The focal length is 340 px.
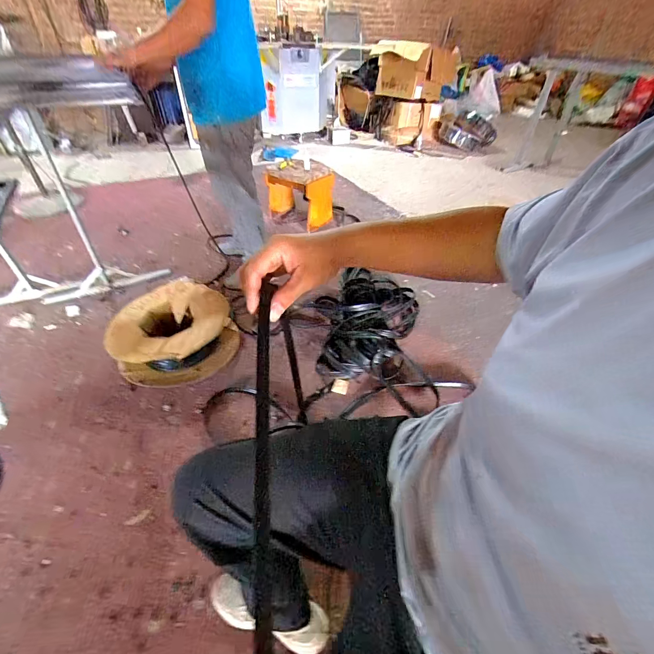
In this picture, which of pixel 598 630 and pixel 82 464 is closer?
pixel 598 630

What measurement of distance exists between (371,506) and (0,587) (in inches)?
41.54

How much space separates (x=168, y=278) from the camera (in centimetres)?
190.4

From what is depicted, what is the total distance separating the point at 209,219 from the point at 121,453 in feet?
6.086

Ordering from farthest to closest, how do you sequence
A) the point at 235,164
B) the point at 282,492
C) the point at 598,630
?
the point at 235,164 > the point at 282,492 > the point at 598,630

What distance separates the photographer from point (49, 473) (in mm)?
1071

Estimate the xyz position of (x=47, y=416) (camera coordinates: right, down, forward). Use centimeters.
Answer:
(-103.5, 33.1, 125.6)

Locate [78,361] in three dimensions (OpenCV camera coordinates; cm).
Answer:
(-106.6, 14.9, 145.5)

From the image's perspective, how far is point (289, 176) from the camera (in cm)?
220.3

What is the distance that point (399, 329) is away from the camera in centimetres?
160.2

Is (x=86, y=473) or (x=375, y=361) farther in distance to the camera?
(x=375, y=361)

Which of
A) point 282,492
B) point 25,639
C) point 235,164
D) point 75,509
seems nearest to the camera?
point 282,492

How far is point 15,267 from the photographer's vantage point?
1.686m

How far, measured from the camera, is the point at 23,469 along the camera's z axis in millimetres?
1081

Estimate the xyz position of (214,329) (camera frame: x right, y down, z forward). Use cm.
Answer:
(-44.3, 1.1, 133.9)

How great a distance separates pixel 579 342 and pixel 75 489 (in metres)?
1.318

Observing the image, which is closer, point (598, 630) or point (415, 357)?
point (598, 630)

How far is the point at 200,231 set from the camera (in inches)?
86.42

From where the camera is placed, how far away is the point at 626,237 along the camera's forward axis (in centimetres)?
20.2

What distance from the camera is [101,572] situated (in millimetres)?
886

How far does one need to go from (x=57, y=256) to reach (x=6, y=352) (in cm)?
81.2

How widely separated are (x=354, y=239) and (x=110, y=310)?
1.747m

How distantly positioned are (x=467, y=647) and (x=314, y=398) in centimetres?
104.4
